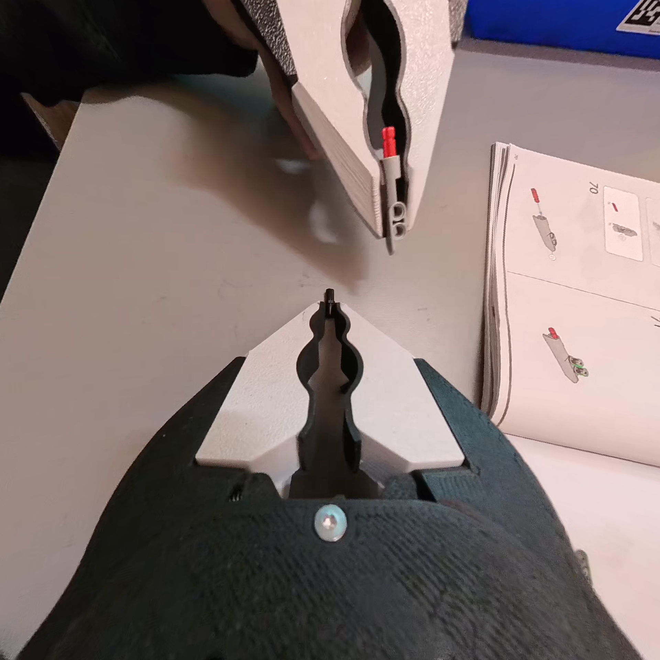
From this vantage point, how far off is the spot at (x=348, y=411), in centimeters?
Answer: 7.6 centimeters
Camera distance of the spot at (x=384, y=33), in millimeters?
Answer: 107 millimeters
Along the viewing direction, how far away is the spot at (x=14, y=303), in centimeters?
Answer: 14.3 centimeters
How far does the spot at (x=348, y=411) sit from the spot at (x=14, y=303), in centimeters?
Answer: 18.4 centimeters
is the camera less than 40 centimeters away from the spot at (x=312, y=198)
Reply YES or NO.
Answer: YES
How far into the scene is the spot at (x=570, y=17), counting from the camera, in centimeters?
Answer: 21.4 centimeters
